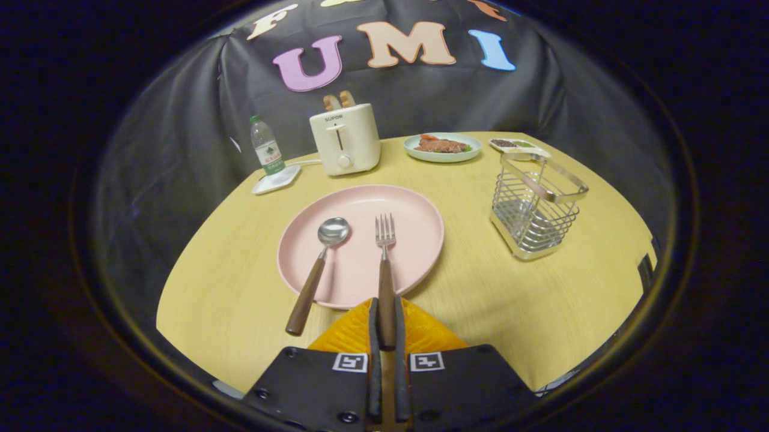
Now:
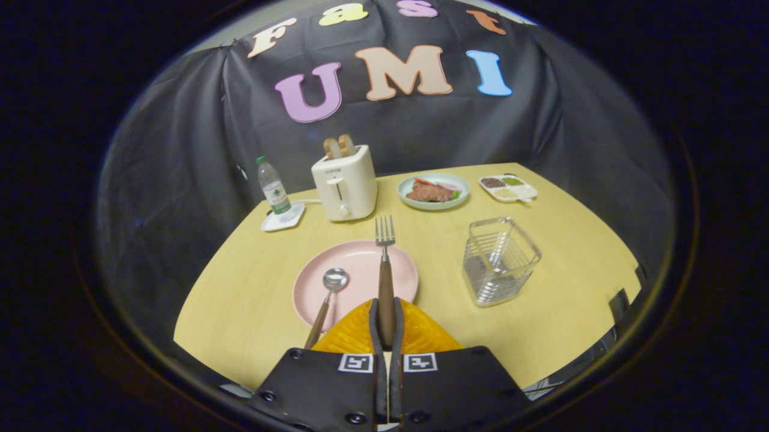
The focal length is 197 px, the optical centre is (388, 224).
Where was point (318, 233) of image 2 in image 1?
[314, 191]
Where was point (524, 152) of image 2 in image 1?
[531, 124]
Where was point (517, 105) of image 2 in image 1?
[521, 80]
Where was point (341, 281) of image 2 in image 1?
[341, 232]
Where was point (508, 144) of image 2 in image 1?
[514, 115]
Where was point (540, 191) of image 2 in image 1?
[552, 155]
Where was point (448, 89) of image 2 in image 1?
[451, 60]
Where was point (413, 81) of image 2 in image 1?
[416, 52]
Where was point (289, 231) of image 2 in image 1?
[282, 191]
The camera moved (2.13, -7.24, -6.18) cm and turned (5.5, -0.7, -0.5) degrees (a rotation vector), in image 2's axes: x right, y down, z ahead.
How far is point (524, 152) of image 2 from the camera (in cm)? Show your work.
Match in image 1: (531, 124)
Lens distortion: too large to triangulate
Depth by eye ≈ 69.6 cm
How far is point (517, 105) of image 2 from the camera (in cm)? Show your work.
Match in image 1: (521, 80)
Lens distortion: too large to triangulate
Depth by eye ≈ 56.4 cm
